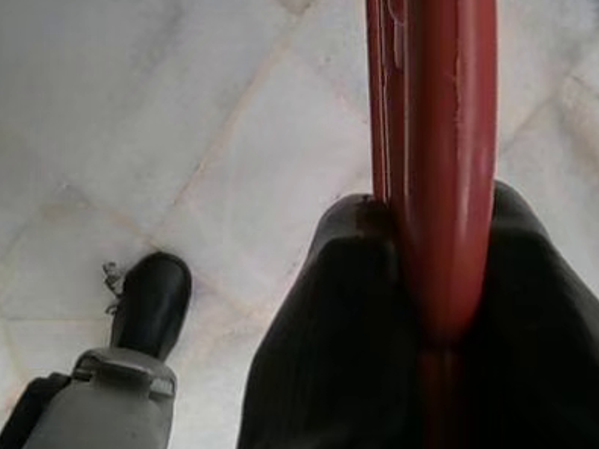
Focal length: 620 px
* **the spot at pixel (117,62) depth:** 62.7 centimetres.
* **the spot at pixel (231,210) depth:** 66.7 centimetres.
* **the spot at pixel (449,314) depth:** 6.3 centimetres.
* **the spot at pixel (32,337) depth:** 65.8 centimetres.
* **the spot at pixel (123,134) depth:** 63.9 centimetres.
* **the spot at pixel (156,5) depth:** 62.4 centimetres.
